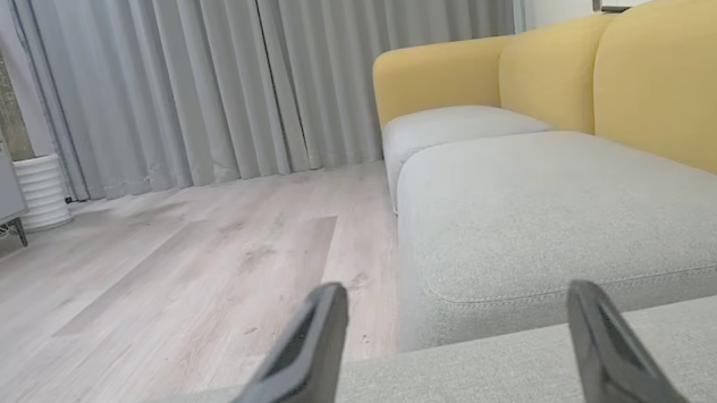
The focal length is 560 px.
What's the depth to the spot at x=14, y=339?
165.7 cm
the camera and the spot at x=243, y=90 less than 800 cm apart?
yes
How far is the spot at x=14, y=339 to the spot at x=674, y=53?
184.4 cm
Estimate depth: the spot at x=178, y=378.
126.7 cm
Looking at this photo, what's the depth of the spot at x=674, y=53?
111.2 cm
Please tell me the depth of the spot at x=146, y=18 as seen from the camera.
369.9 cm
